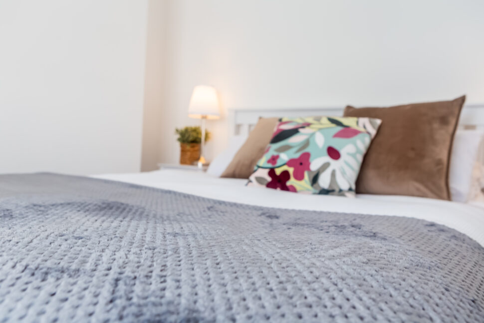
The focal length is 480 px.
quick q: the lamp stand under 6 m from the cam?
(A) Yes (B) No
A

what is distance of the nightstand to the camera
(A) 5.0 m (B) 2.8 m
B

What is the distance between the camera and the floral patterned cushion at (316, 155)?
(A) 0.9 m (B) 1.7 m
B

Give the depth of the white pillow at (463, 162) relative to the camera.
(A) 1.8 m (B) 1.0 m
A

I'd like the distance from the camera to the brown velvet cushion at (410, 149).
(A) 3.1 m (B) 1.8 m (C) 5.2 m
B

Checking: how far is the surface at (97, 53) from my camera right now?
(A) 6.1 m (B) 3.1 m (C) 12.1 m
B

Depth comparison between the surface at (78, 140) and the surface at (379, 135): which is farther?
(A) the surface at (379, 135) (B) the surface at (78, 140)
B

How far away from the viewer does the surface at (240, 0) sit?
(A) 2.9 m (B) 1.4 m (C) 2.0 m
A

